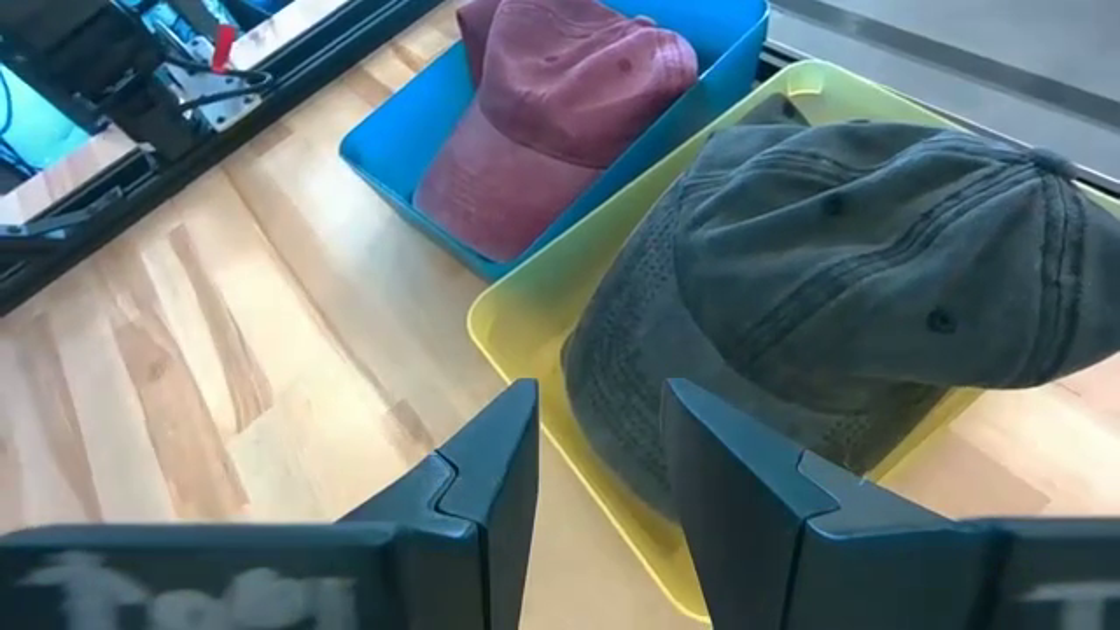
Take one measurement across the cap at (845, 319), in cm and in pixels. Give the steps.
Physical size: about 14.8 cm
Endpoints: (805, 128), (876, 462)
Size in pixels = sqrt((876 - 805)^2 + (462 - 128)^2) = 341 px
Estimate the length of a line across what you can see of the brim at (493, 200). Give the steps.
Physical size: about 7.1 cm
Endpoints: (465, 244), (528, 149)
Size in pixels = sqrt((528 - 465)^2 + (244 - 149)^2) = 114 px
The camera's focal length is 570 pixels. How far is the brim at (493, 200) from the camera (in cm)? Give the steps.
Depth = focal length * physical size / size in pixels = 570 * 7.1 / 114 = 35.5 cm
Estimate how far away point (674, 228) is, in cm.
27.0
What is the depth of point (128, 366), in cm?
42.3
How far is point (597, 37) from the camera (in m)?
0.34
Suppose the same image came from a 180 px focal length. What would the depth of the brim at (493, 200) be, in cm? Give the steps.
Depth = focal length * physical size / size in pixels = 180 * 7.1 / 114 = 11.2 cm
